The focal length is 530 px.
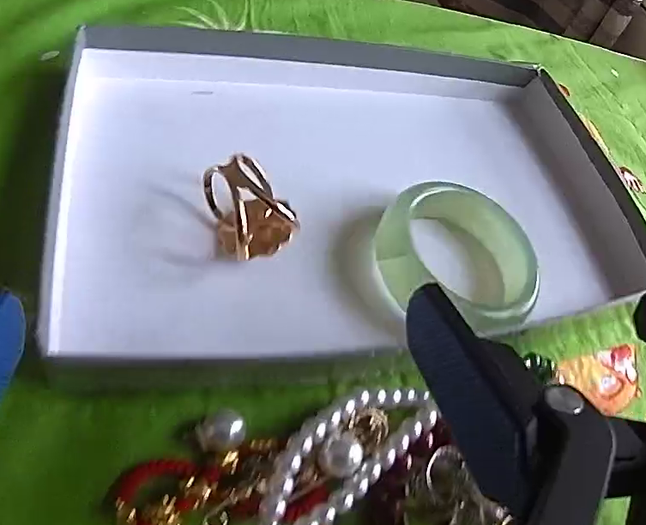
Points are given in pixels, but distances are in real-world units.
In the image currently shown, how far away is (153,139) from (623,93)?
418 mm

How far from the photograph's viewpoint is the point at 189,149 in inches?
8.92

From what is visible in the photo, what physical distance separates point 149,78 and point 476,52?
9.87 inches

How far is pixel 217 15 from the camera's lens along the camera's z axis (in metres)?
0.297

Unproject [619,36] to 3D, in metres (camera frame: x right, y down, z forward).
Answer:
(0.430, -0.278, 0.604)

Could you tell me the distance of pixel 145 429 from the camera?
16.0 cm

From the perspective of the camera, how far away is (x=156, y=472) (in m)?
0.151

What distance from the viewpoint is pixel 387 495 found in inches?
6.48

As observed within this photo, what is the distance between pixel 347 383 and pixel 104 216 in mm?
113

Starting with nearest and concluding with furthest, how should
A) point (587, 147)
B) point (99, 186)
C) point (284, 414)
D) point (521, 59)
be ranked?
point (284, 414) → point (99, 186) → point (587, 147) → point (521, 59)

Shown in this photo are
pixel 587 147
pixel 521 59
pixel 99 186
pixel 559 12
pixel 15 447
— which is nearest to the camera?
pixel 15 447

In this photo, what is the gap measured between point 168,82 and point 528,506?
9.51 inches

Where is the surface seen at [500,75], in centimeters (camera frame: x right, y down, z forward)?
(11.9, -11.3, 31.3)

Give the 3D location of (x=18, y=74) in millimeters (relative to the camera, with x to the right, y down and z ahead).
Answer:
(-153, -92, 222)

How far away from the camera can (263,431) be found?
17.3cm

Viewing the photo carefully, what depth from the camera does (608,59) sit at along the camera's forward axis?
45.8 cm

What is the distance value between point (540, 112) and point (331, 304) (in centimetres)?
21.1

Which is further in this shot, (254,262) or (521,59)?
(521,59)

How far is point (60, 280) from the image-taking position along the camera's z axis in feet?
0.569

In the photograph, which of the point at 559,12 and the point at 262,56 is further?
the point at 559,12

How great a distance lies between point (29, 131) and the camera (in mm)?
205

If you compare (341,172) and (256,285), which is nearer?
(256,285)

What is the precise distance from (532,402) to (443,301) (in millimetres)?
34
